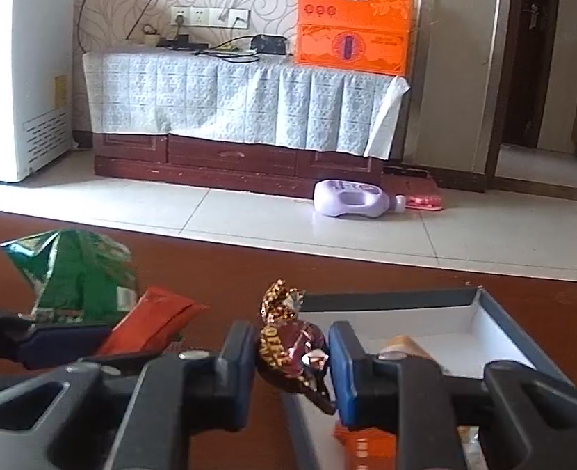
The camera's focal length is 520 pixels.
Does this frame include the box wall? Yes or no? Yes.
